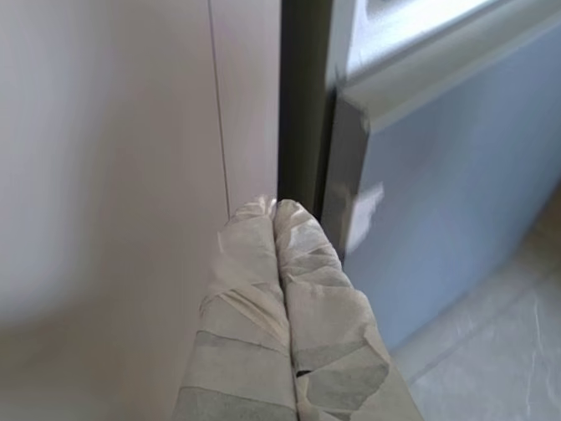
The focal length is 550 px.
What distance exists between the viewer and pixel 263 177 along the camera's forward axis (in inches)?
23.43

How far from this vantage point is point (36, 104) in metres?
0.35

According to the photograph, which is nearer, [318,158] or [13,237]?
[13,237]

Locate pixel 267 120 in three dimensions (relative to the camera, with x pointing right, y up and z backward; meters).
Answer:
(-0.015, 0.087, -0.535)

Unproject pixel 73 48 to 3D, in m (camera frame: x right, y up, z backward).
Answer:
(-0.132, 0.103, -0.341)

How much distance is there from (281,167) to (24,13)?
14.73 inches

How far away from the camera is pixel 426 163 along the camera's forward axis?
24.92 inches

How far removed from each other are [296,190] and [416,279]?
14.84 inches

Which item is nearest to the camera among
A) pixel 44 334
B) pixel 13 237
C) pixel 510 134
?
pixel 13 237

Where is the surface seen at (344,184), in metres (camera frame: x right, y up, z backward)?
(0.064, 0.026, -0.578)

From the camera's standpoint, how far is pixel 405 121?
0.53 metres

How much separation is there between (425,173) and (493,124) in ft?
0.37

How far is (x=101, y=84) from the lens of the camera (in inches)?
14.74

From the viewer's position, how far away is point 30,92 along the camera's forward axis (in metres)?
0.34

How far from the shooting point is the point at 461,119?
61.5 cm

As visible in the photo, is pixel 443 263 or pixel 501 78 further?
pixel 443 263

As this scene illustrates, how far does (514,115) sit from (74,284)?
1.835 ft

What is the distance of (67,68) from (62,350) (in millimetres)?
324

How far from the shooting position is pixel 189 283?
63.2 cm

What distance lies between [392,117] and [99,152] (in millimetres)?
265

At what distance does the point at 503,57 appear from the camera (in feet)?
1.92

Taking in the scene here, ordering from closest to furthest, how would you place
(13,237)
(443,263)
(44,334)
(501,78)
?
(13,237) < (44,334) < (501,78) < (443,263)

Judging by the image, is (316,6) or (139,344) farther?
(139,344)
